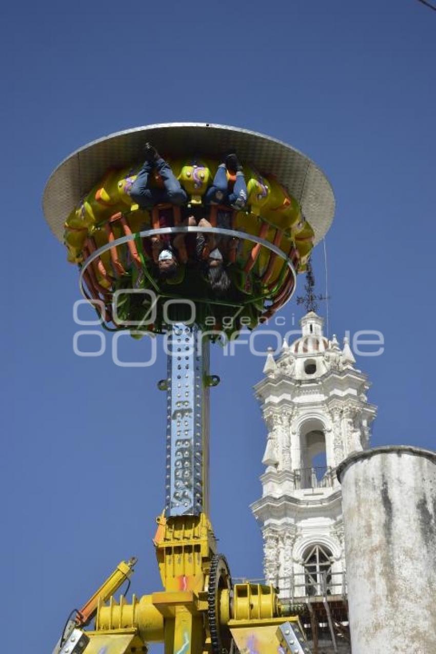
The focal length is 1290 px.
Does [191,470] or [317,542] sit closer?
[191,470]

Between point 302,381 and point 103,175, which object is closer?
point 103,175

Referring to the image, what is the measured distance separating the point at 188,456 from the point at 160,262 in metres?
3.08

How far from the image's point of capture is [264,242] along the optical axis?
780 inches

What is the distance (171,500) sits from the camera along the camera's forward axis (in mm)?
17734

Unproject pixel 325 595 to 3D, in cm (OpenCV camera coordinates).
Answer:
(316, 789, 3800)

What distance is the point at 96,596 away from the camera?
29.0m

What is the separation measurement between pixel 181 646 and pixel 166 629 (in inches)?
17.5

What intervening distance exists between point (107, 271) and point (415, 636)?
26.2 feet

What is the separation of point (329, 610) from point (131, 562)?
39.4 feet

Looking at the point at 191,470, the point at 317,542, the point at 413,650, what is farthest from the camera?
the point at 317,542

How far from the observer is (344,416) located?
57344 mm

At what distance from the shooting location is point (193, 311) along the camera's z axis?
19.8 m

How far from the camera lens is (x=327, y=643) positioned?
125 ft

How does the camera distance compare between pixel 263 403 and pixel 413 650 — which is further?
pixel 263 403

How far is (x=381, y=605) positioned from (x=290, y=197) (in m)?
7.38

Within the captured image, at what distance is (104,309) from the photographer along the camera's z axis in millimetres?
21016

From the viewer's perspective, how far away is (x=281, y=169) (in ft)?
66.6

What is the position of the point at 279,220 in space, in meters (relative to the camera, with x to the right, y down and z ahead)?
(0.96, -1.66, 20.23)

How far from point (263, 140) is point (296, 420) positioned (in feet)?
130

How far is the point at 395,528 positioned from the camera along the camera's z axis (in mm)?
15648

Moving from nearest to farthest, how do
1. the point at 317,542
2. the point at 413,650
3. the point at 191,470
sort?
the point at 413,650 → the point at 191,470 → the point at 317,542

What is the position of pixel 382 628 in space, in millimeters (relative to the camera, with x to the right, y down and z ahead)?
(1925, 3531, 15148)
